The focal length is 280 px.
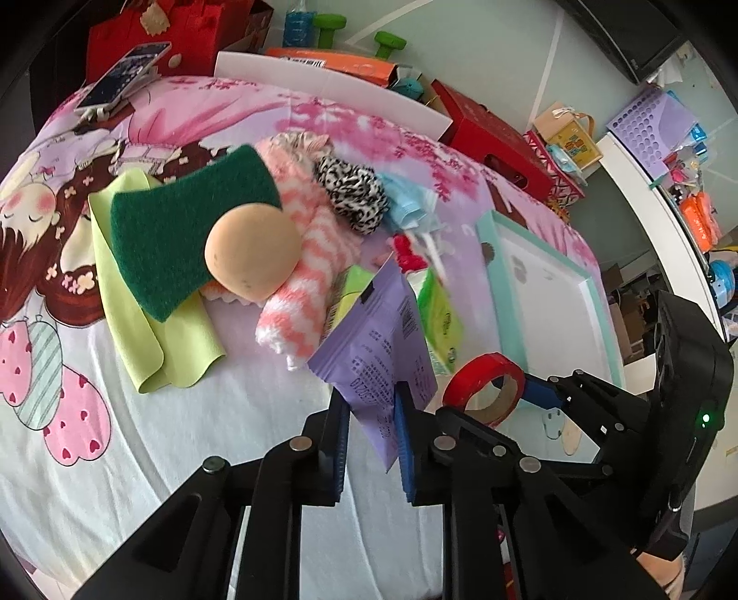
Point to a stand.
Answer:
(141, 84)

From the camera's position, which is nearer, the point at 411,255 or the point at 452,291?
the point at 411,255

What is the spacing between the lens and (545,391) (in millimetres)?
161

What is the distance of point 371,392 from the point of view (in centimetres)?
10.3

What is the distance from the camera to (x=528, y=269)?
0.343 m

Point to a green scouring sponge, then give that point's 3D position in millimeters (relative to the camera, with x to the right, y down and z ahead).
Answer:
(180, 230), at (-95, -44, 117)

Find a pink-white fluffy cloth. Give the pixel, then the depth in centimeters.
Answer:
(309, 263), 15.8 centimeters

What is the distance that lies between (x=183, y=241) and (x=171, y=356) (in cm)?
6.7

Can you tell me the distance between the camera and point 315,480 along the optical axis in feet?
0.212

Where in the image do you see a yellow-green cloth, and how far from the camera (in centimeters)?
(152, 333), 13.3 centimeters

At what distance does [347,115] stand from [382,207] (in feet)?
0.719

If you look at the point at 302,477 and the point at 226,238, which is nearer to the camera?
the point at 302,477

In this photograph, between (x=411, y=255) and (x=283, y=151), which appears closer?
(x=283, y=151)

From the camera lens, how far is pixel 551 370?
28.3 centimetres

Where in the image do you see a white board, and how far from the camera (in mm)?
(332, 83), 324 mm

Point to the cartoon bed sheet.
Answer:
[138,461]

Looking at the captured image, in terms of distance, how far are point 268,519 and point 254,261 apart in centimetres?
11.7

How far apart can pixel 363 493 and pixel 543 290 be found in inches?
13.59

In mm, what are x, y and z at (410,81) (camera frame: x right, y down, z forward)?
(99, -546, 484)

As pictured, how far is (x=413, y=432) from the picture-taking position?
3.22 inches

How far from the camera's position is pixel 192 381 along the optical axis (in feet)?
0.449

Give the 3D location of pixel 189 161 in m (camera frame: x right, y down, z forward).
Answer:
(-0.160, -0.140, 0.189)

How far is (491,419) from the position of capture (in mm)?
171
